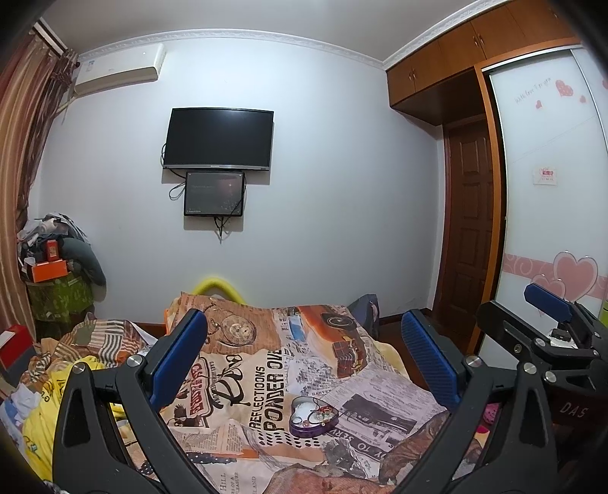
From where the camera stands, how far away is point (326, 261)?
1774 mm

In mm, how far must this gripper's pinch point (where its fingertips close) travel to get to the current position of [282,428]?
393

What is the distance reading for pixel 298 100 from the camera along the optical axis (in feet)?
5.075

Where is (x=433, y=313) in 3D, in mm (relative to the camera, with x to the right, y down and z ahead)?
(1367, 728, 2130)

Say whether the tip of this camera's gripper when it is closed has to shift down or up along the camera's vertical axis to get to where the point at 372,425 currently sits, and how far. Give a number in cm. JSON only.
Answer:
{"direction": "down", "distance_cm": 32.6}

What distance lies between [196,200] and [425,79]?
1907 mm

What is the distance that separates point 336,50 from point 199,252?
2073 millimetres

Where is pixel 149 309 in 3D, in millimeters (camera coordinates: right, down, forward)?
(-1138, 470, 1390)

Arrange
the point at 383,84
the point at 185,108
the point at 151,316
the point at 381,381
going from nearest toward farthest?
the point at 381,381, the point at 185,108, the point at 151,316, the point at 383,84

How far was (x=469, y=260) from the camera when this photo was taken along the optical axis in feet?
5.650

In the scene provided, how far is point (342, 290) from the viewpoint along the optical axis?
6.095ft

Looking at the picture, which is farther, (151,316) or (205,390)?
(151,316)

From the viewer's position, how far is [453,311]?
6.129 feet

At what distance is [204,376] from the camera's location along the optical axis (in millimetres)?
505

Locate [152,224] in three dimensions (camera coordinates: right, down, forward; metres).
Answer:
(-1.036, -0.143, 1.348)

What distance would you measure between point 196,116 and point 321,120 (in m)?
0.933

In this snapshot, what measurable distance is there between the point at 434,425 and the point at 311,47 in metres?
2.423

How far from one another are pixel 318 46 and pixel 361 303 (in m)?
2.229

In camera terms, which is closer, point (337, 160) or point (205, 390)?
point (205, 390)

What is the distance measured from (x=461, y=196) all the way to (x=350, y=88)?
1.412m

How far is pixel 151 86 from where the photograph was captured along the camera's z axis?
3.845 feet

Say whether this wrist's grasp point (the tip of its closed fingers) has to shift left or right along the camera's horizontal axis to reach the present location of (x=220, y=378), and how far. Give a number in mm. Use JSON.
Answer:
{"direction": "left", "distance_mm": 201}

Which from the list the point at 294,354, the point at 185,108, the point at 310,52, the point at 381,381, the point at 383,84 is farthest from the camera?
the point at 383,84

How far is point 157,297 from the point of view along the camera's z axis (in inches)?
55.28

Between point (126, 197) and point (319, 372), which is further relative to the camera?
point (126, 197)

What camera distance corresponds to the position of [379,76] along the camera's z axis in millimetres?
1730

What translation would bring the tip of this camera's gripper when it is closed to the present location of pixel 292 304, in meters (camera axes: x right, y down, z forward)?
(-0.096, 0.413, 1.599)
